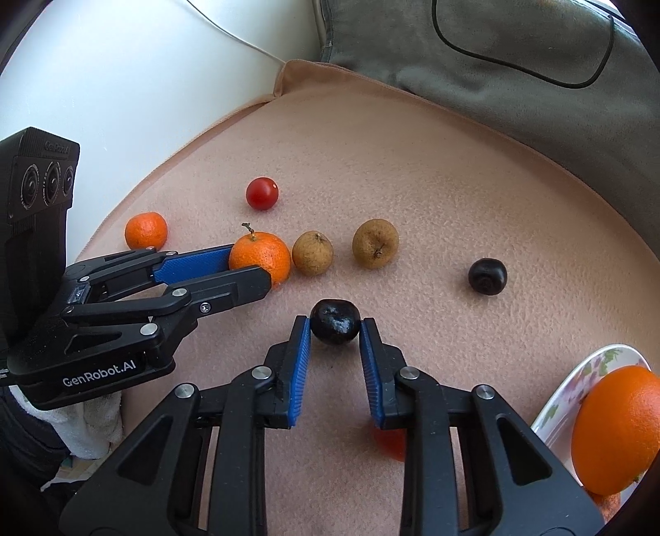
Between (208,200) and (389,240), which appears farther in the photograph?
(208,200)

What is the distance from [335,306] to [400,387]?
5.4cm

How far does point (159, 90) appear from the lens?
0.189 metres

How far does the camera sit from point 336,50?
0.853ft

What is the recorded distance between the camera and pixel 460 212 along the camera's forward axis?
16.4 centimetres

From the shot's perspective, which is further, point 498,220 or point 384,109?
point 384,109

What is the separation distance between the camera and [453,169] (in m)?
0.185

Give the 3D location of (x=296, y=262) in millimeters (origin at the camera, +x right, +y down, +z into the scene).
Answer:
(-21, 0, 149)

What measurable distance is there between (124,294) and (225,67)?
28.3 cm

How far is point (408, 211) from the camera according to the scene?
171 millimetres

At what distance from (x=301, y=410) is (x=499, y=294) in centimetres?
13.2

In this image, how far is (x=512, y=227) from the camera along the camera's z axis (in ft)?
0.497

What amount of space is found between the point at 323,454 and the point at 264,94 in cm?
39.1

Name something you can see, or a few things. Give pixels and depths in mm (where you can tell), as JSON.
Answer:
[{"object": "plate", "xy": [578, 383]}, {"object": "dark fruit", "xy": [335, 322], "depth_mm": 114}]

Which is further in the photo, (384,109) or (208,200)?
(384,109)

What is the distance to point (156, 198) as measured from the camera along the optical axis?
0.222m

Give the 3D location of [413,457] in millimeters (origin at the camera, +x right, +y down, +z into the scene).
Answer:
(20, 48, 47)

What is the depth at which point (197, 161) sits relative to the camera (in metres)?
0.245
